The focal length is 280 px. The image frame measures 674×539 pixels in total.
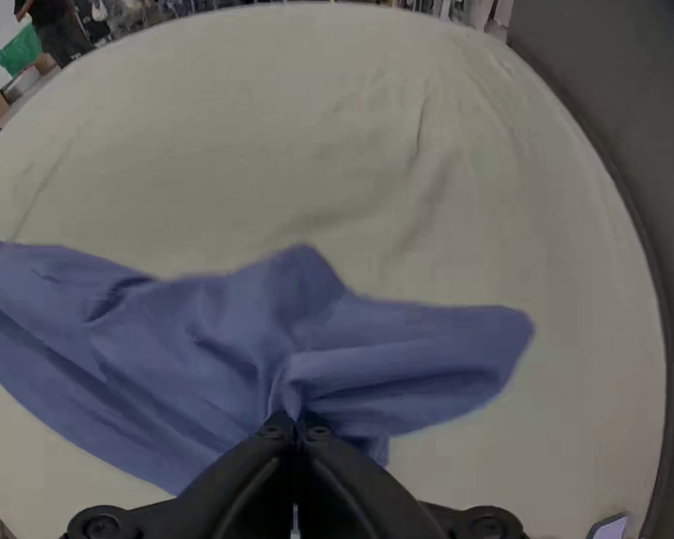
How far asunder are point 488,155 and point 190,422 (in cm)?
37.6

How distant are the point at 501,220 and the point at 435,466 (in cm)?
21.4

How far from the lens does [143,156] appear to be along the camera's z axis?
10.26 inches

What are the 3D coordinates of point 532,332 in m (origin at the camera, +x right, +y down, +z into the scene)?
(0.160, 0.045, 0.190)

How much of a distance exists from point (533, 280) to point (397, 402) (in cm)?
16.4

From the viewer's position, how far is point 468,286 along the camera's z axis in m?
0.203

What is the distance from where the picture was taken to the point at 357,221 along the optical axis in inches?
8.79

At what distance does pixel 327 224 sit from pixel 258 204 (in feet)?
0.202

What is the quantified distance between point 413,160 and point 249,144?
166mm

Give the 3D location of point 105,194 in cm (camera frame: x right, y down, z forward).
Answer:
(-25.3, -9.3, 23.3)

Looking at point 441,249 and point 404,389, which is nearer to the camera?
point 404,389

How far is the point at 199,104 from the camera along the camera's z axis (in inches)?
12.26

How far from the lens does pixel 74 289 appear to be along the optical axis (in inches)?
6.01

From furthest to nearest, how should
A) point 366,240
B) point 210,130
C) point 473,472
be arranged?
point 210,130
point 366,240
point 473,472

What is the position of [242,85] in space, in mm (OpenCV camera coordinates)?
(-123, -270, 334)

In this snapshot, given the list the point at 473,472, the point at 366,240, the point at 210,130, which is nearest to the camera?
the point at 473,472

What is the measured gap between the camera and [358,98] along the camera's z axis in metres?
0.319

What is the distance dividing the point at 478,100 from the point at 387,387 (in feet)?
1.410

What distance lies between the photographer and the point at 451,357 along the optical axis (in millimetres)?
161

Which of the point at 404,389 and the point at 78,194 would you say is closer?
the point at 404,389

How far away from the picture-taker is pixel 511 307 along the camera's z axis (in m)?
0.198

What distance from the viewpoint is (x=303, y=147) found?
0.870ft

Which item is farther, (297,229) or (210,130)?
(210,130)
